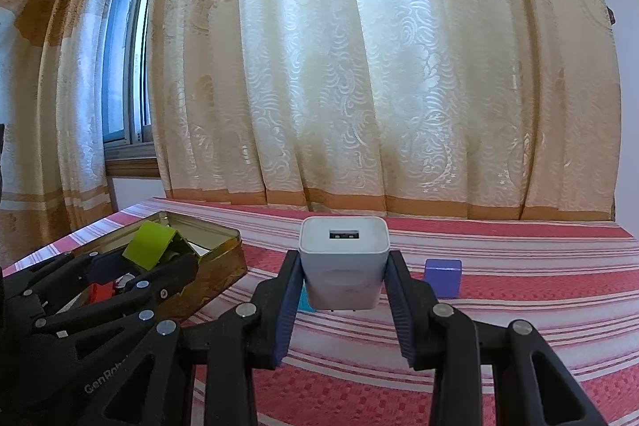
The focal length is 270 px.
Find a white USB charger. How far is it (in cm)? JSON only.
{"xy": [344, 259], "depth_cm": 10.7}
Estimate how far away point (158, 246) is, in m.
0.130
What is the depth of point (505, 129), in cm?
40.1
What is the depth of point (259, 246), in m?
0.394
